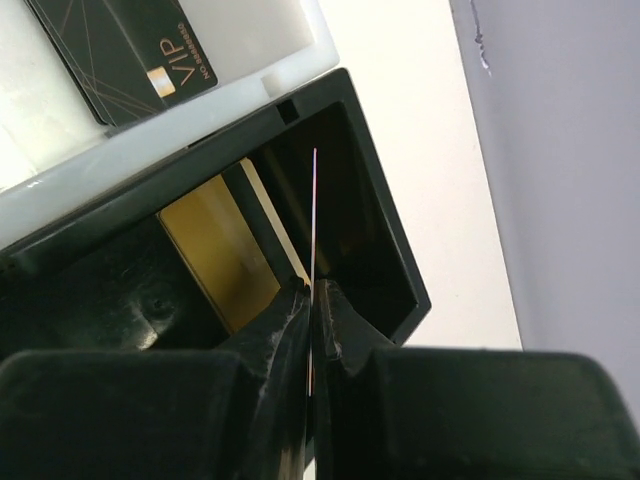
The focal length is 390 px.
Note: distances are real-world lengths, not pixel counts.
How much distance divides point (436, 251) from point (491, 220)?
0.337 ft

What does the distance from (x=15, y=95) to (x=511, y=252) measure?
44.2 centimetres

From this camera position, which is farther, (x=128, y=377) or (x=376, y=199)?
(x=376, y=199)

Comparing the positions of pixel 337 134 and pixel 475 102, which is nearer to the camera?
pixel 337 134

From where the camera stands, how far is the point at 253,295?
21.1 centimetres

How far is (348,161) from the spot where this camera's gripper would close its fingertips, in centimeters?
5.4

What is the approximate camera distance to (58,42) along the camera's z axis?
149 mm

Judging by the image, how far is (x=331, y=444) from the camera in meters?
0.061

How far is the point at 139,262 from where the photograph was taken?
0.569ft

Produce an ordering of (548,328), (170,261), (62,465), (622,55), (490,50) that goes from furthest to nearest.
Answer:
1. (548,328)
2. (490,50)
3. (622,55)
4. (170,261)
5. (62,465)

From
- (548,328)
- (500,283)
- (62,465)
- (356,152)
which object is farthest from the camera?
(548,328)

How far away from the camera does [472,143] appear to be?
0.367 metres

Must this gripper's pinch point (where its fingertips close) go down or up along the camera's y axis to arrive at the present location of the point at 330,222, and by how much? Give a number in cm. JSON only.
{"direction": "up", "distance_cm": 2.6}

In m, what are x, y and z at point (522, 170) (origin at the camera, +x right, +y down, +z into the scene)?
(0.209, -0.068, 0.398)

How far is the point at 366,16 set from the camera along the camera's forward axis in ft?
0.874

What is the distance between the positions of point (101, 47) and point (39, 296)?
0.102 meters

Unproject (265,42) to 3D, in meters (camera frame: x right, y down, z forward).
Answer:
(-0.021, -0.077, 0.155)

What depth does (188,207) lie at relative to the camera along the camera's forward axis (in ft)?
0.608

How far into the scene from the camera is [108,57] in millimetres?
159

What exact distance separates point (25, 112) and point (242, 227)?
0.332 ft

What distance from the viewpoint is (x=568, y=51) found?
0.321m

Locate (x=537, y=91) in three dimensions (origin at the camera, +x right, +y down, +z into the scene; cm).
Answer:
(19.9, -13.2, 35.2)

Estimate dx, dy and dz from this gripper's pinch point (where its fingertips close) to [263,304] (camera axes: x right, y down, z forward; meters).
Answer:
(-0.027, 0.018, 0.066)

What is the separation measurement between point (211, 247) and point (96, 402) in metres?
0.168

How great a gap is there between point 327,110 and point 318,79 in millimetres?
17

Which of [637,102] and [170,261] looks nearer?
[170,261]

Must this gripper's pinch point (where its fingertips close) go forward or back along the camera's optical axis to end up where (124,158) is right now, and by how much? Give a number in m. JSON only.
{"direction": "back", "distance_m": 0.045}
